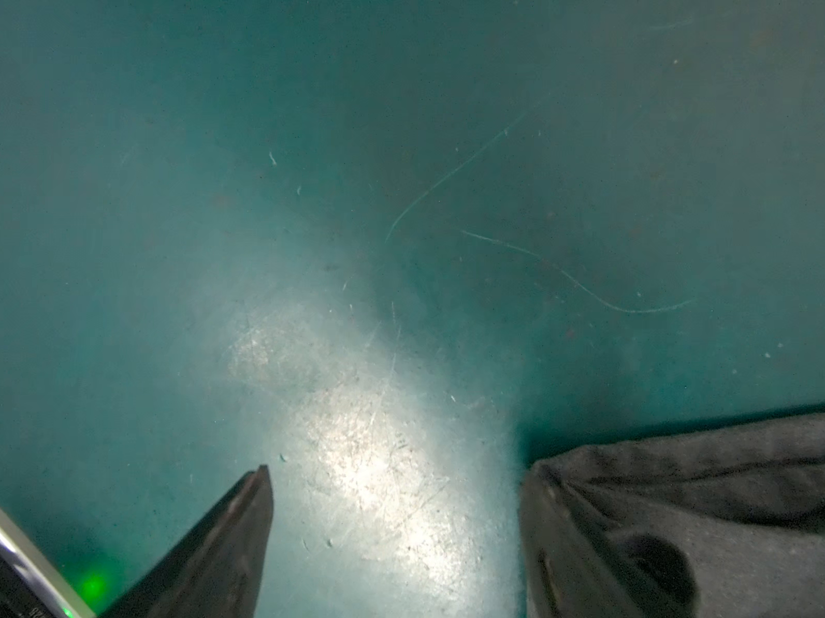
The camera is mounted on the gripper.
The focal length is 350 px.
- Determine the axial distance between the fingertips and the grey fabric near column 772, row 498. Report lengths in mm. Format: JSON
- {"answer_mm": 38}
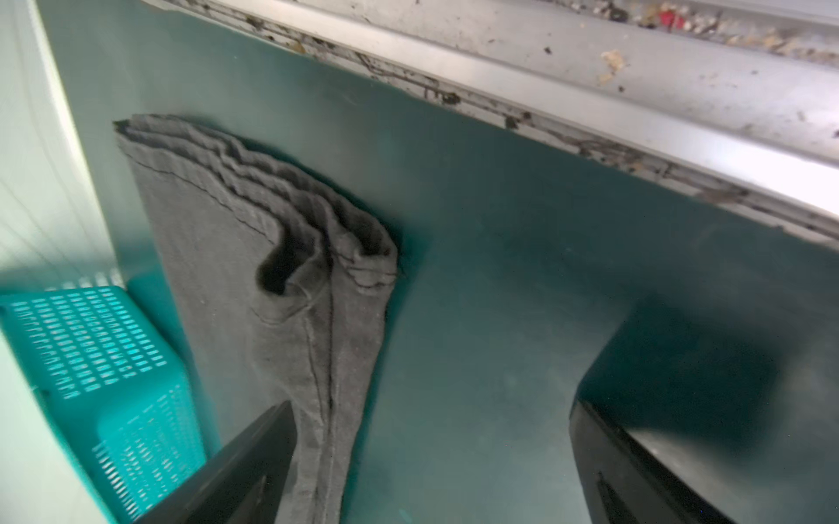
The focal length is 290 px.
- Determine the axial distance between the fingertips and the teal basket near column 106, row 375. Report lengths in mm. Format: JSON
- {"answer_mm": 159}
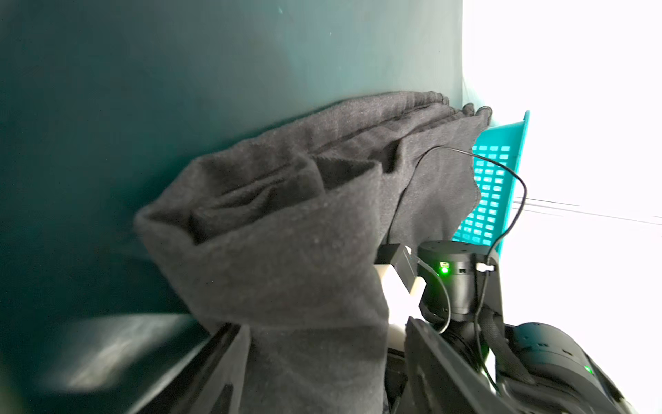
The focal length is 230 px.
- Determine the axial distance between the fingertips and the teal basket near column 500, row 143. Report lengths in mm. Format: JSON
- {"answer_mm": 287}
